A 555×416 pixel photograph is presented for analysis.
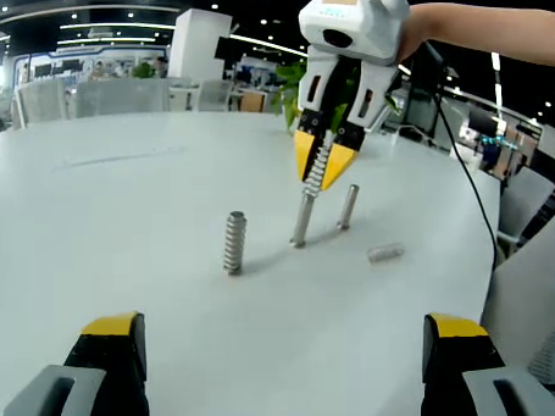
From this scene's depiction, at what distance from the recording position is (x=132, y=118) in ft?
2.614

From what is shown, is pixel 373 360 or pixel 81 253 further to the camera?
pixel 81 253

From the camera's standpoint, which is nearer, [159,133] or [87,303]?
[87,303]

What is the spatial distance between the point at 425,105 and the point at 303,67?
5753 mm

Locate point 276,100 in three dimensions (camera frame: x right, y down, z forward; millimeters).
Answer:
(-4, -355, 804)

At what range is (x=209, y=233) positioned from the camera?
267 mm

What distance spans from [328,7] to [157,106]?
105.4 cm

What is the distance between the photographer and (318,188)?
0.238m

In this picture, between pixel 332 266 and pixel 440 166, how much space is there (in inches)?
39.37

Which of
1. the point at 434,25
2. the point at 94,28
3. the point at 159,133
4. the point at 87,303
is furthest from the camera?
the point at 94,28

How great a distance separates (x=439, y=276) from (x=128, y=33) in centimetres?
640.5

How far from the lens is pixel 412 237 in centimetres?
33.2

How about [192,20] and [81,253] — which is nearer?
[81,253]

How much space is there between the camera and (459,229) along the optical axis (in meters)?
0.384

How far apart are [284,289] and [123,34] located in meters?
6.321

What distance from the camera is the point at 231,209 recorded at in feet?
1.061

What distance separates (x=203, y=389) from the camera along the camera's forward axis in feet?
0.392

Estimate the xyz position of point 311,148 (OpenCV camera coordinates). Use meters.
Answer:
(0.031, -0.054, 0.230)

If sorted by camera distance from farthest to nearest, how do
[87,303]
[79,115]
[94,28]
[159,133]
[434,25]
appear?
[94,28], [79,115], [159,133], [434,25], [87,303]

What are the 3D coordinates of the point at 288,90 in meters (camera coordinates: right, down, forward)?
(0.034, -0.367, 0.753)

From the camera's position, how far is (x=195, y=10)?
11.893ft

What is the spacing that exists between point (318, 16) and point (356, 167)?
50.7 cm

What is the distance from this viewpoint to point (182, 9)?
12.619 ft
